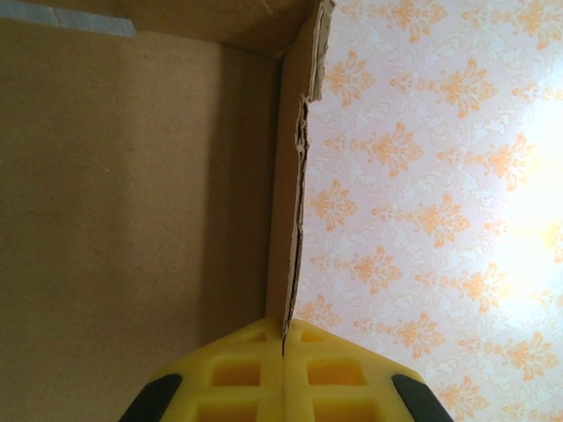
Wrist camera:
* **the surface at <520, 147> distance to camera (mm):** 361
* **the surface at <410, 221> ↔ the surface at <223, 343> distance (mm):** 355
* **the surface at <545, 192> distance to camera (mm):** 364
* **distance from camera to the surface at <410, 221> (mm):** 393
* **the surface at <223, 343> z-depth (mm):** 75
